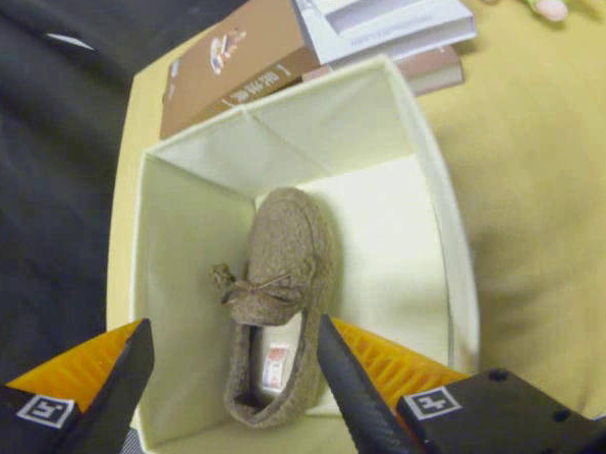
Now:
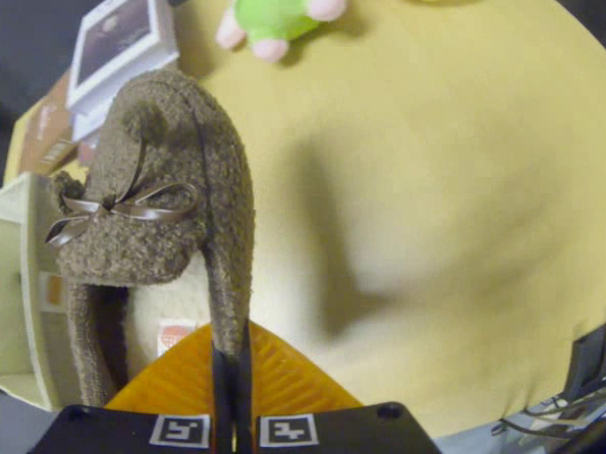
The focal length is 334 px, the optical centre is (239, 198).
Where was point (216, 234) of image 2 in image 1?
moved
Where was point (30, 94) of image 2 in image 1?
[152, 49]
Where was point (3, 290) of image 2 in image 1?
[187, 291]
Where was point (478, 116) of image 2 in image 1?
out of view
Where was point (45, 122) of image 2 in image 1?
[224, 53]
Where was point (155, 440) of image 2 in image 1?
on the gripper
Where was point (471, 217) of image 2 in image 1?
out of view
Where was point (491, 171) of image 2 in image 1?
out of view
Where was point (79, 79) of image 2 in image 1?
out of view
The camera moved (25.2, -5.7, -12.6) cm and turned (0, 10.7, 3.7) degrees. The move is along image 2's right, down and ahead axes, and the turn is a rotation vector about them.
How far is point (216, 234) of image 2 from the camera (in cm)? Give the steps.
In image 1: it moved, so can't triangulate
Depth ≈ 12.3 cm
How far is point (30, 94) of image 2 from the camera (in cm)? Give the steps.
In image 1: (152, 49)
Lens distortion: too large to triangulate
Depth ≈ 83.9 cm
